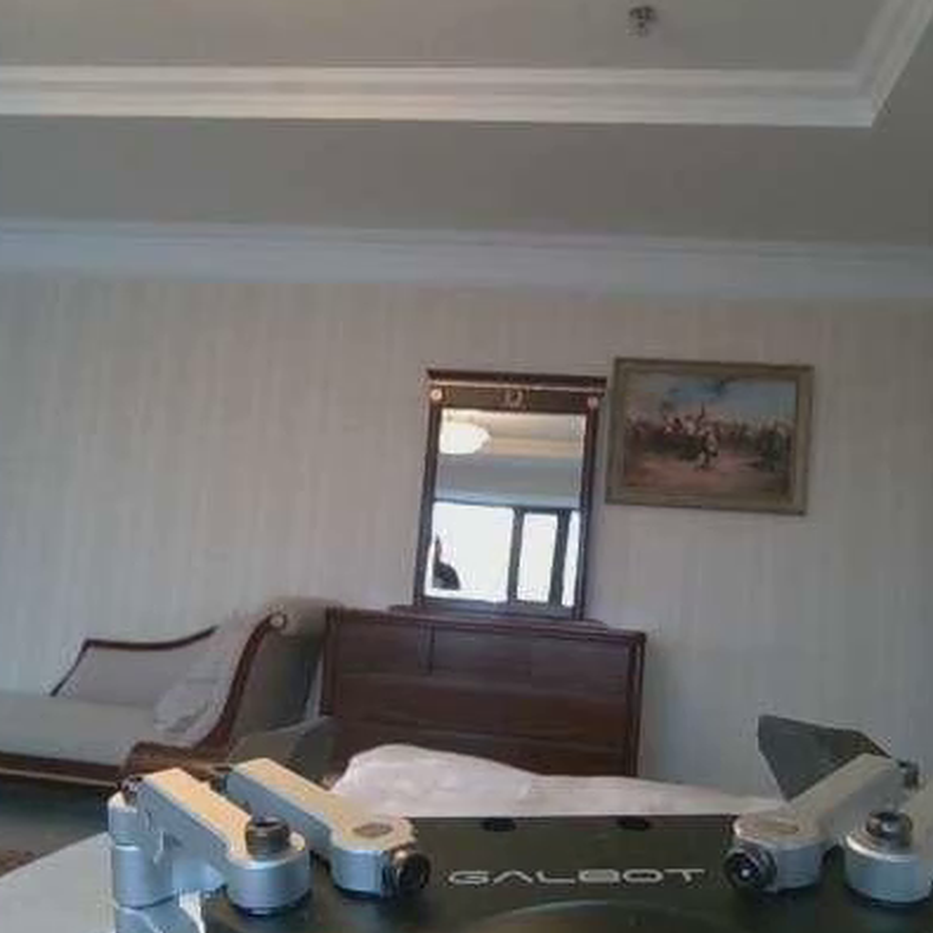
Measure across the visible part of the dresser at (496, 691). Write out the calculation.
Actual span ≈ 112.8 cm
Endpoints: (324, 683), (638, 699)
Apparent span = √((638 − 324)² + (699 − 683)²) = 314 px
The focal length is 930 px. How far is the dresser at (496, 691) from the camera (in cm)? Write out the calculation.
Distance from the camera = focal length × actual span ÷ apparent span = 930 × 112.8 ÷ 314 = 334.1 cm
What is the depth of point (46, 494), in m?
4.058
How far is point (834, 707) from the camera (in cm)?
359.7
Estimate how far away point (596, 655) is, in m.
3.277
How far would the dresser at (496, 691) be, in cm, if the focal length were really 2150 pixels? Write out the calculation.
Distance from the camera = focal length × actual span ÷ apparent span = 2150 × 112.8 ÷ 314 = 772.4 cm
